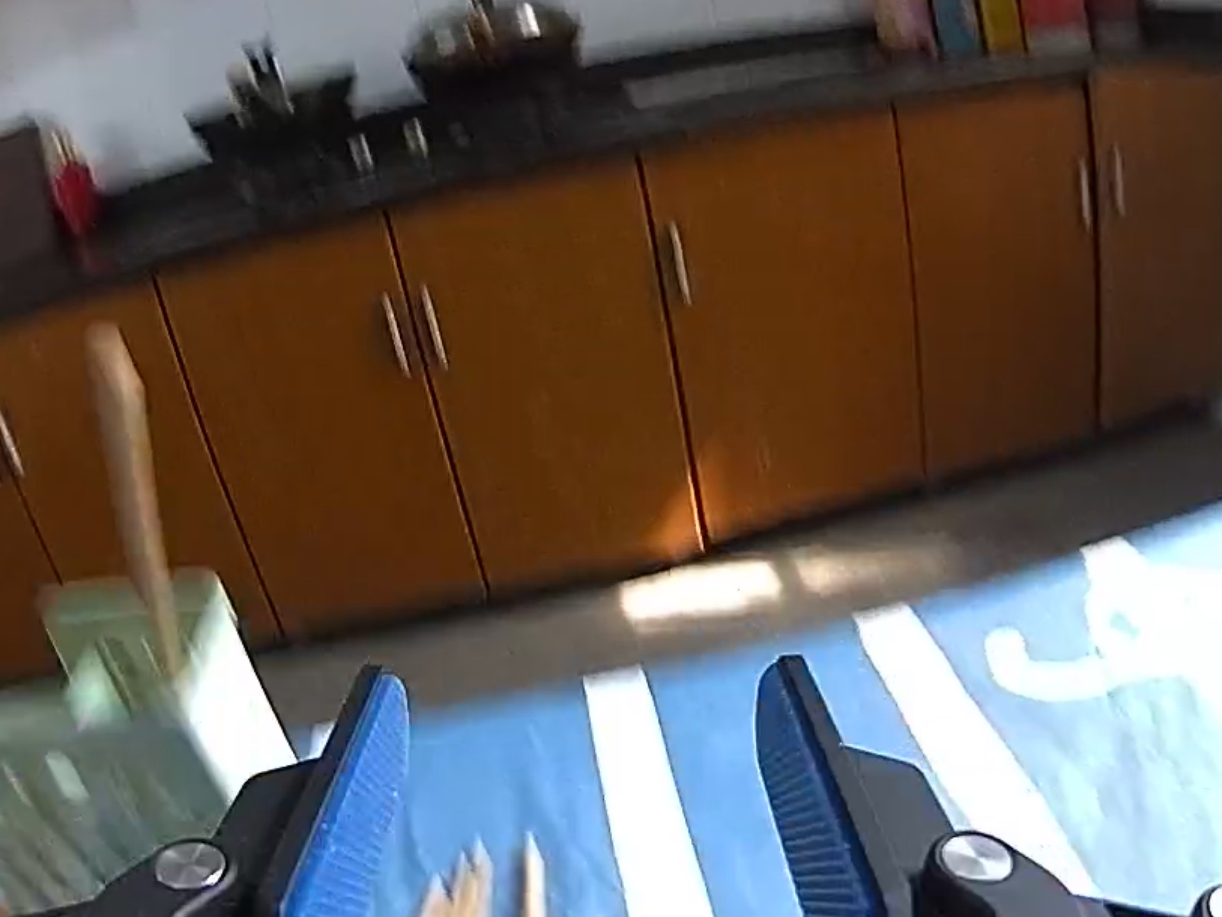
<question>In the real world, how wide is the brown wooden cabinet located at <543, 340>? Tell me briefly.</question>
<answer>It's about 36.9 centimeters across.</answer>
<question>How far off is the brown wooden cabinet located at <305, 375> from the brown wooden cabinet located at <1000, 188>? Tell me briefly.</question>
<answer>My estimate is 116.2 centimeters.</answer>
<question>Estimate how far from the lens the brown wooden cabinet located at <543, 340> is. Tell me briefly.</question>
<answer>Maybe 141.6 centimeters.</answer>
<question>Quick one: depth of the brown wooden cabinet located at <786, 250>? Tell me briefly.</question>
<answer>The depth is 139.8 centimeters.</answer>
